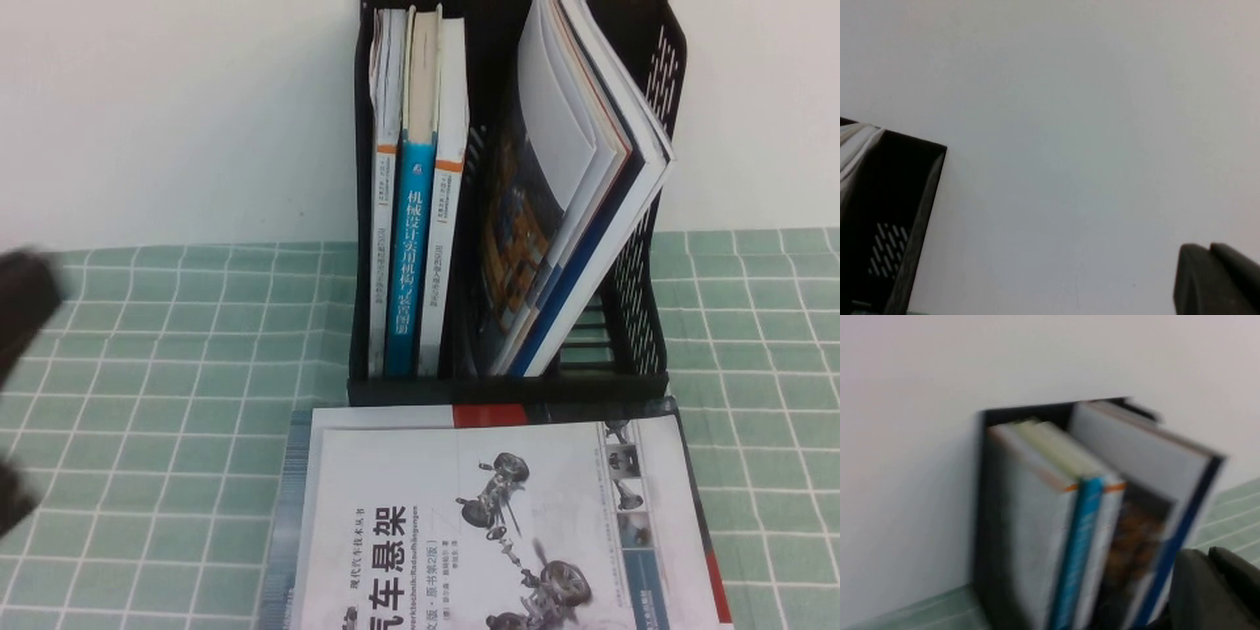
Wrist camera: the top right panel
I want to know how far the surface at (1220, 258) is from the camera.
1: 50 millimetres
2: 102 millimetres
2
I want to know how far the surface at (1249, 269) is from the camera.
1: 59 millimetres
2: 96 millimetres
2
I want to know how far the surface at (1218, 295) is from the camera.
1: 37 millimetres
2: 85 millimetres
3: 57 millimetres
2
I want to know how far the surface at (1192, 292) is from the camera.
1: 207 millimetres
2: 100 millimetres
2
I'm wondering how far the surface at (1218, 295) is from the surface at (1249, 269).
16 millimetres
